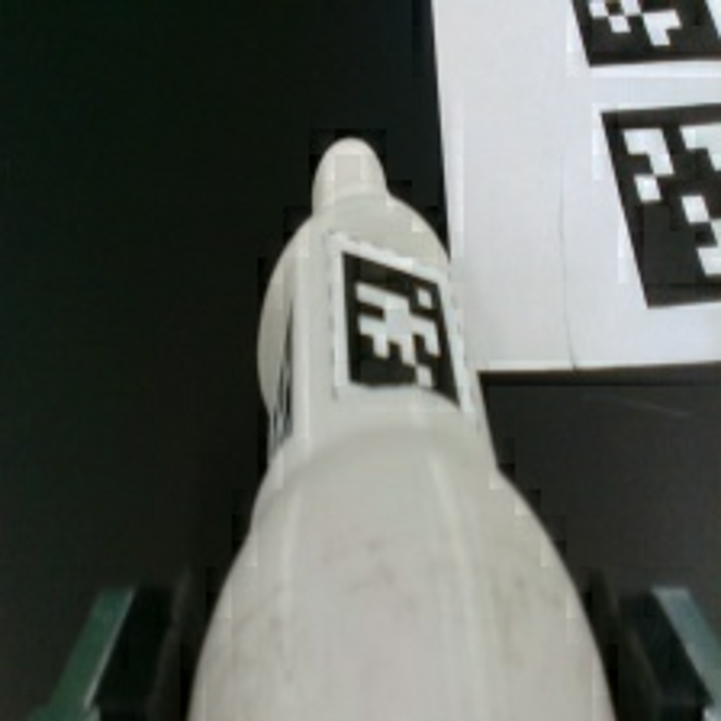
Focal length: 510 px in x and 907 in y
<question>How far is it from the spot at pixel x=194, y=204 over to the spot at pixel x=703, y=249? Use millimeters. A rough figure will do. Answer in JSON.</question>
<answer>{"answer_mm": 154}</answer>
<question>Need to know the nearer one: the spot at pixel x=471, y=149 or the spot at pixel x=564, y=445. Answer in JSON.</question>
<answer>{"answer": "spot at pixel x=564, y=445"}</answer>
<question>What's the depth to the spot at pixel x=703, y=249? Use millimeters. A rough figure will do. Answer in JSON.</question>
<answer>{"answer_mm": 146}</answer>
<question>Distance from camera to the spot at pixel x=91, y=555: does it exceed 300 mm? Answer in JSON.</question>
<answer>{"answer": false}</answer>
